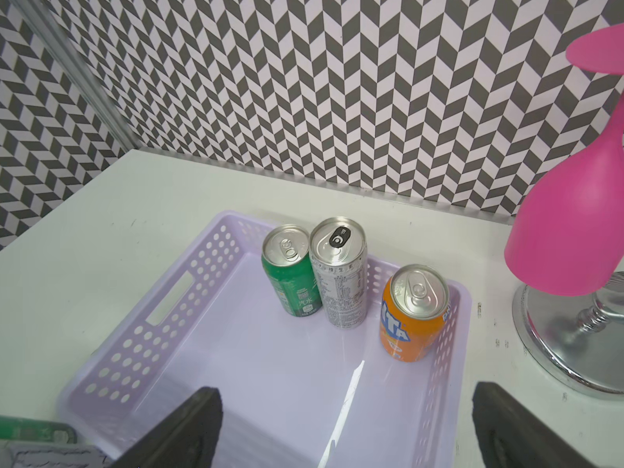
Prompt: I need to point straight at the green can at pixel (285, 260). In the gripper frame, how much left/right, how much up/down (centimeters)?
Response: Left 5.1 cm and down 5.0 cm.

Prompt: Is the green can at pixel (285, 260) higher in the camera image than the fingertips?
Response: Yep.

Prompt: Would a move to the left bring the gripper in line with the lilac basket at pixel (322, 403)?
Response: Yep.

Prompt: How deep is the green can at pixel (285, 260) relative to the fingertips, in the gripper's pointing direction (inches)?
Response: Approximately 7.0 in.

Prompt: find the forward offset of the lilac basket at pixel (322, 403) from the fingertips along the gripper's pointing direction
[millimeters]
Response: Approximately 129 mm.

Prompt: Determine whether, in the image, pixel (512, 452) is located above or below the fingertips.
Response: Below.

